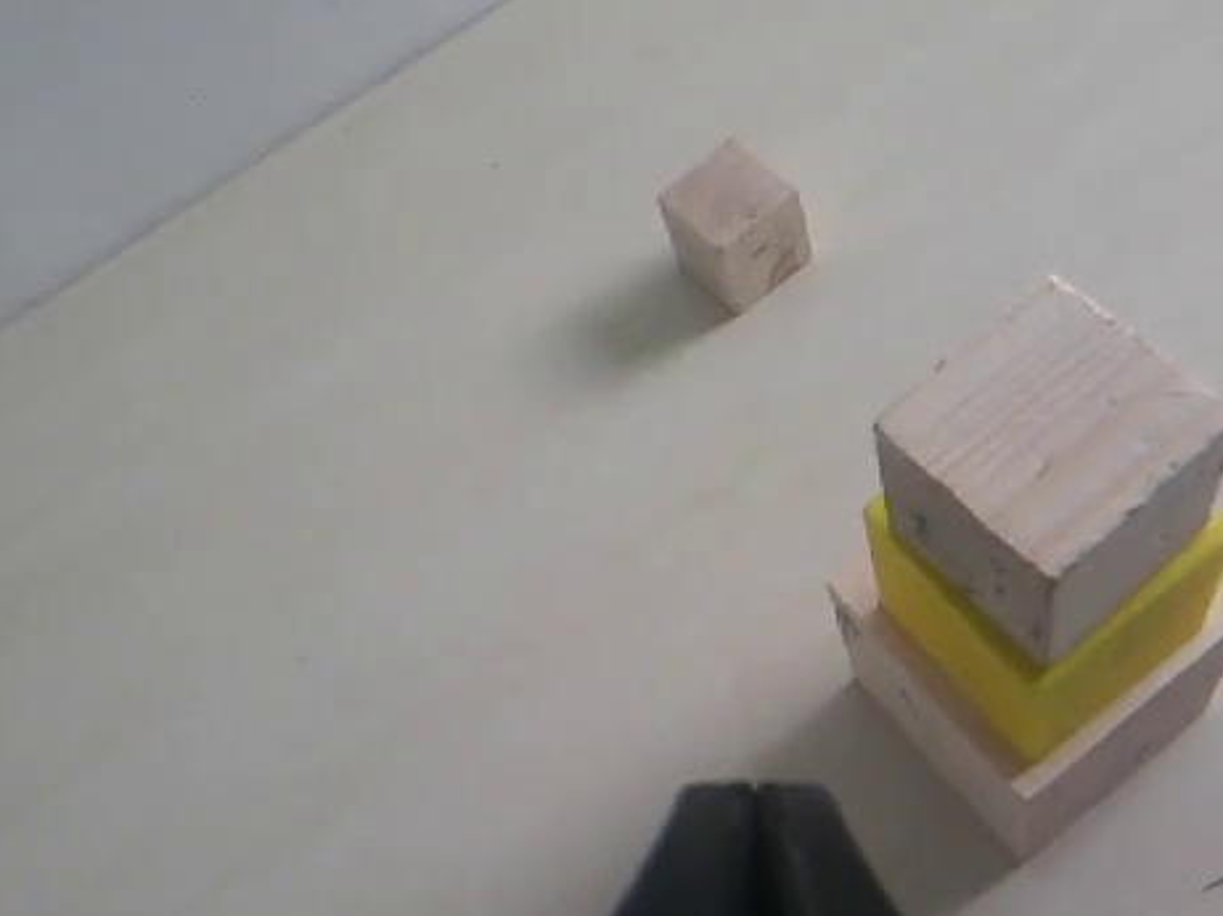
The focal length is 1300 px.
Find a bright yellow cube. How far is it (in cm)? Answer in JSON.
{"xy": [1036, 705], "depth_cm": 29.0}
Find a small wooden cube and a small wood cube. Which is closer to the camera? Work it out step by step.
Small wooden cube: at (731, 210), depth ~ 48.3 cm
Small wood cube: at (1054, 461), depth ~ 24.9 cm
Comparison: 24.9 < 48.3
Closer: small wood cube
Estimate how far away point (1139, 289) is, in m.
0.49
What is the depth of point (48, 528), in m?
0.52
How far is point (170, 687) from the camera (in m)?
0.48
